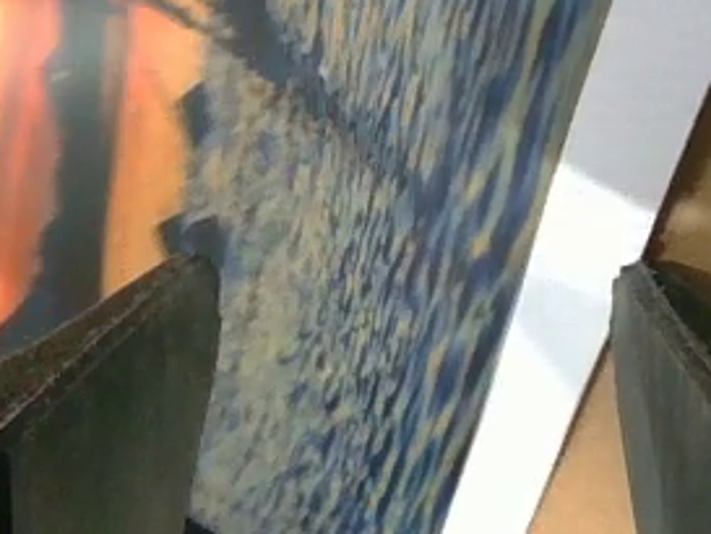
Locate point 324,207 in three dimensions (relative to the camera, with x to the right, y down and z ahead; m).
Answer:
(-0.005, -0.011, 0.206)

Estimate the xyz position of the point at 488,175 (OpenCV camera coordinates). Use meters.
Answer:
(0.020, -0.014, 0.166)

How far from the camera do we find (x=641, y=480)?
12.8 centimetres

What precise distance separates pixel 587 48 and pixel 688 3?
0.018m

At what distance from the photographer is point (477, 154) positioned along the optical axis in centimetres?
16.5

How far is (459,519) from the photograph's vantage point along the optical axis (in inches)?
8.82

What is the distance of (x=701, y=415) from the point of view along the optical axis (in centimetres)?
9.4

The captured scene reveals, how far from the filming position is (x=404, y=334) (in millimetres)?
206

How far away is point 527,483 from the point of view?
0.648 feet

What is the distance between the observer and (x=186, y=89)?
0.220 metres

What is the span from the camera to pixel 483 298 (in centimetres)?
18.1

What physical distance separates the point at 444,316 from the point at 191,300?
66 mm

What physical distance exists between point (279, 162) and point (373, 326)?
0.035m

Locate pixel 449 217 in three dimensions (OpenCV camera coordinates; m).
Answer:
(0.015, -0.008, 0.178)

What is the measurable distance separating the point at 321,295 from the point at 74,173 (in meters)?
0.072

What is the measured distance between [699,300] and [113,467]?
6.1 cm

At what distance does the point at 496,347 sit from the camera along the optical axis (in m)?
0.185

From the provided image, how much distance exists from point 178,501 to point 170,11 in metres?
0.107
